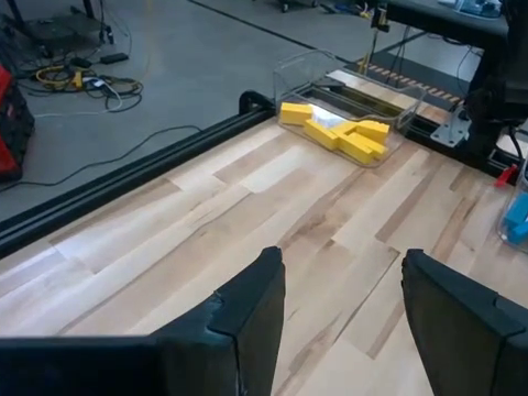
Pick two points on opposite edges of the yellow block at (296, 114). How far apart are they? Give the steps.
Physical span ≈ 5.9 cm
Edges: (281, 112), (311, 116)
Span in pixels = √((311 − 281)² + (116 − 112)²) = 30 px
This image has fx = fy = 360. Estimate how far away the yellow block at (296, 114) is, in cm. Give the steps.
Distance = focal length × physical span / span in pixels = 360 × 5.9 / 30 = 70.8 cm
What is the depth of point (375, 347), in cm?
38.4
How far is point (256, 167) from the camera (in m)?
0.592
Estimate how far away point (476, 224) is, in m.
0.547
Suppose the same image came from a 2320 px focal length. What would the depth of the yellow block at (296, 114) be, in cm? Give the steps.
Distance = focal length × physical span / span in pixels = 2320 × 5.9 / 30 = 456.3 cm
